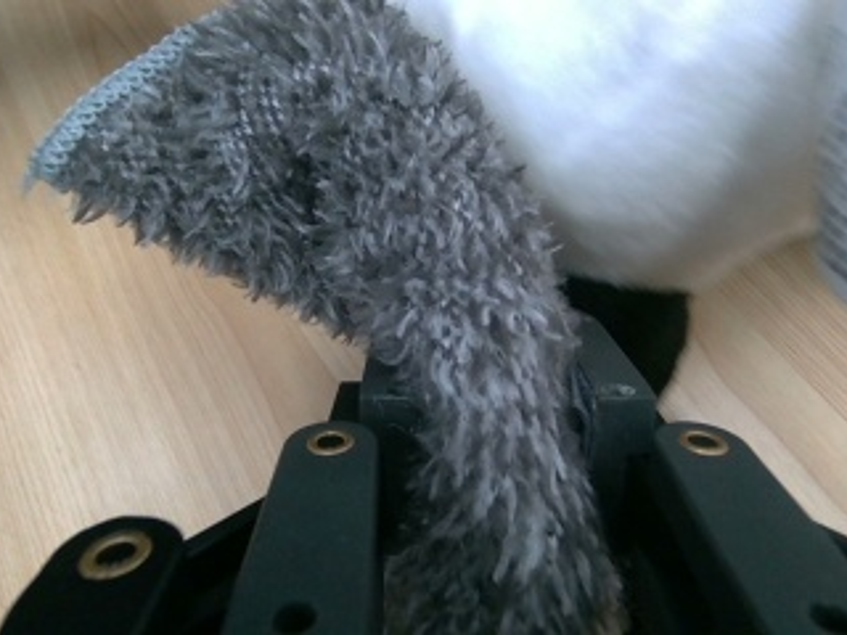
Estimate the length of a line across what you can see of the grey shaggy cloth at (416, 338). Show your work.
Physical span ≈ 10.8 cm
Opposite edges: (173, 33), (618, 592)
Span in pixels = √((618 - 173)² + (592 - 33)²) = 714 px
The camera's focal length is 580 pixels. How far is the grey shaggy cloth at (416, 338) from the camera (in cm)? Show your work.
Depth = focal length · physical span / span in pixels = 580 · 10.8 / 714 = 8.8 cm
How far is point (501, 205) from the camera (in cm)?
8.5
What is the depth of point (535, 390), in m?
0.077
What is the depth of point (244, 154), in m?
0.092
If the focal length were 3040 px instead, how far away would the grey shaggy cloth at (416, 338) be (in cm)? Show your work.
Depth = focal length · physical span / span in pixels = 3040 · 10.8 / 714 = 46.0 cm
